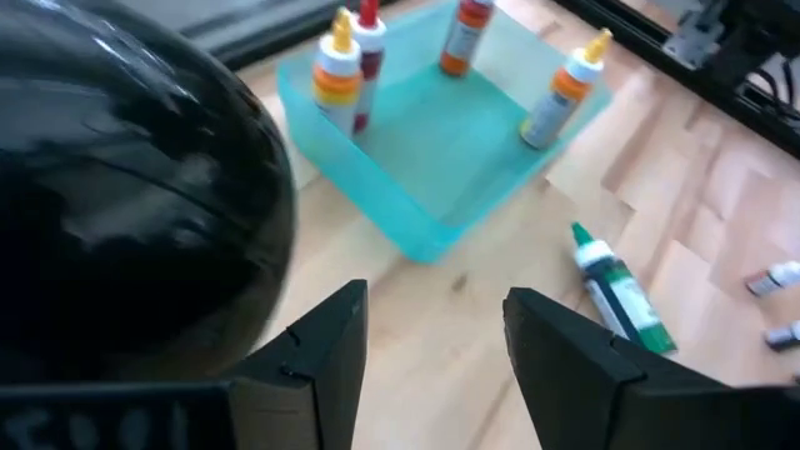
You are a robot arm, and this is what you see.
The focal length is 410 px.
Compared with the green bottle near x=618, y=294, the red cap near x=370, y=20 sits to the left in the photo.
Carrying the red cap near x=370, y=20 to the orange-capped bottle near x=576, y=76 means a horizontal move to the right in the frame.
In the frame, the orange-capped bottle near x=576, y=76 relative to the translucent green tray near x=440, y=160 is on the right.
